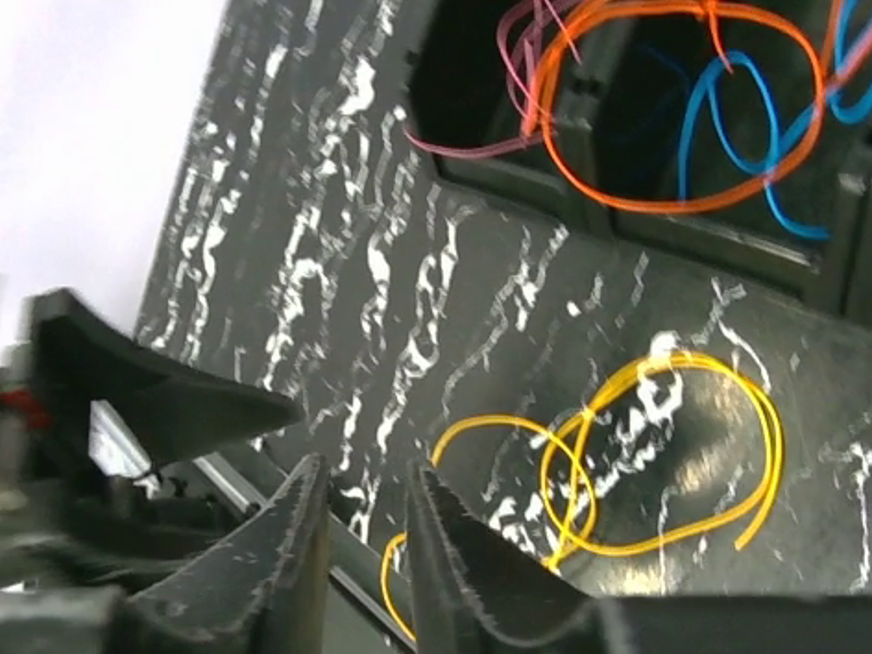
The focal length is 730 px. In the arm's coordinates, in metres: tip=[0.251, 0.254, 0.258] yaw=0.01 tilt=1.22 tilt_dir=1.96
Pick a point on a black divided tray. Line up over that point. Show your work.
Black divided tray: pixel (871, 183)
Going straight down, the gripper lands at: (763, 497)
Gap right in the picture ≈ 0.068 m
Gap up in the picture ≈ 0.096 m
Picture right, in the arm's axes = (cos(yaw), sin(yaw)) = (cos(0.01), sin(0.01)) = (1.000, 0.010)
Picture up, in the arm's axes = (-sin(yaw), cos(yaw)) = (-0.010, 1.000)
Move = gap right × picture right + gap up × picture up = 0.068 × (1.000, 0.010) + 0.096 × (-0.010, 1.000) = (0.067, 0.097) m
New position = tip + move = (0.251, 0.254) + (0.067, 0.097) = (0.318, 0.351) m
Length of the move = √(0.067² + 0.097²) = 0.118 m
Lined up to begin with (within 0.02 m)? 0.118 ≥ 0.02, so no
